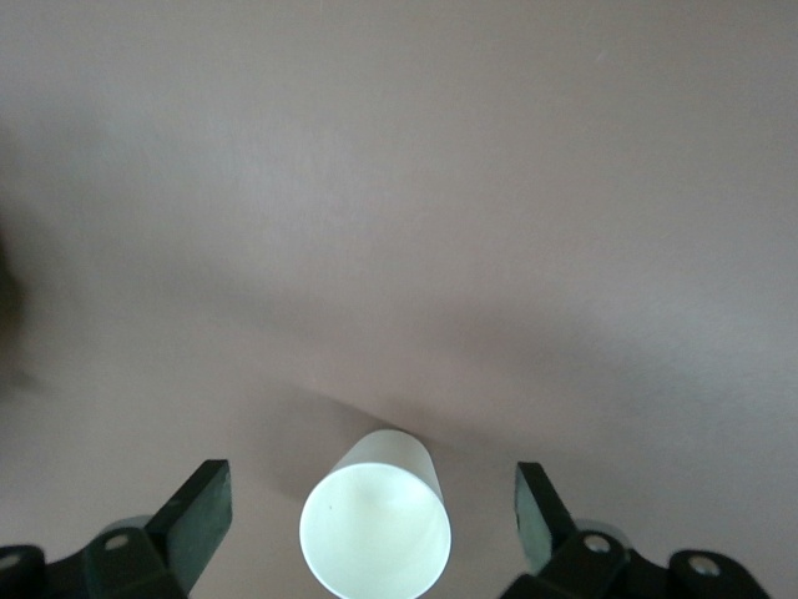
- I need the distance between the fingertips and the cup. Answer in meters. Number only.
= 0.157
